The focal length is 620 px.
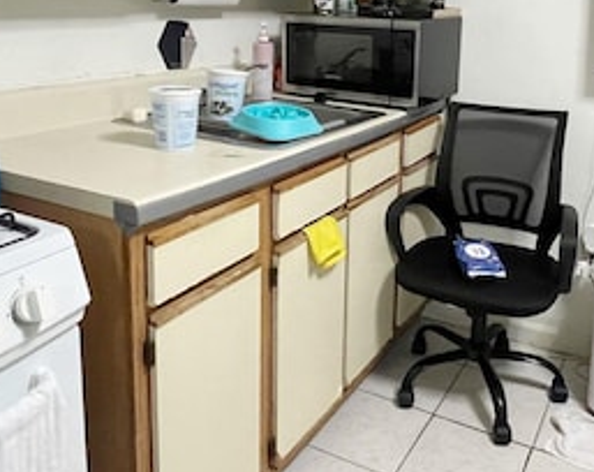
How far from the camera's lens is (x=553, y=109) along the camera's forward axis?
2.16 m

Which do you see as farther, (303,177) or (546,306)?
(546,306)

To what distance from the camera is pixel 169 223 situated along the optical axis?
47.4 inches

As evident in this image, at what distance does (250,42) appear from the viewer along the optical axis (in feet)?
7.57

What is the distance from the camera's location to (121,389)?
126 centimetres

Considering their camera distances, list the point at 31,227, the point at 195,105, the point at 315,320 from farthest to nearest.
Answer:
1. the point at 315,320
2. the point at 195,105
3. the point at 31,227

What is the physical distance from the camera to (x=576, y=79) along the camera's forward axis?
2119mm

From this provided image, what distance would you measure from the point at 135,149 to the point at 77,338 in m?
0.53

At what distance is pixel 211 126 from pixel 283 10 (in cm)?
103

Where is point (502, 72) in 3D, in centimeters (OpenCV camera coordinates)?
(80, -63, 226)

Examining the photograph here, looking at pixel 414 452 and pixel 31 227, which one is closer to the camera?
pixel 31 227

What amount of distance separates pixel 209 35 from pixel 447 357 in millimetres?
1373

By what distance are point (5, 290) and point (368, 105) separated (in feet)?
4.59

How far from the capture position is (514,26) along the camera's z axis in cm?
217

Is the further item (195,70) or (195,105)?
(195,70)

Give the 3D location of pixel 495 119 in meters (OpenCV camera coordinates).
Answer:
(0.72, -0.42, 2.11)

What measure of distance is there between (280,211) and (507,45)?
1.29 meters

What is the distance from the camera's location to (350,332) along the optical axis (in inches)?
77.0

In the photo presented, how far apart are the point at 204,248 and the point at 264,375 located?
0.45m

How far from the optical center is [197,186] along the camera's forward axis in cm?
121

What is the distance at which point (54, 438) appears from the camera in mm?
1046

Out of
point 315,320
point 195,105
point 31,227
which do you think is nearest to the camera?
point 31,227

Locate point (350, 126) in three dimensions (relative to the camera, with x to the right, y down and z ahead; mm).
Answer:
(158, -324, 1748)
